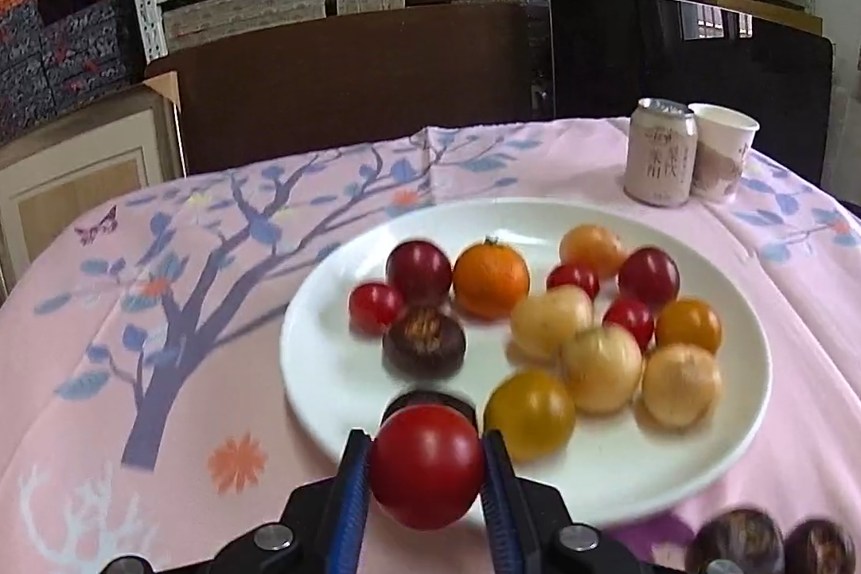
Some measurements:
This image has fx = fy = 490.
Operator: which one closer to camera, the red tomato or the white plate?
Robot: The red tomato.
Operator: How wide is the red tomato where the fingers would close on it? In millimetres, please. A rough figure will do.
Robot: About 26 millimeters.
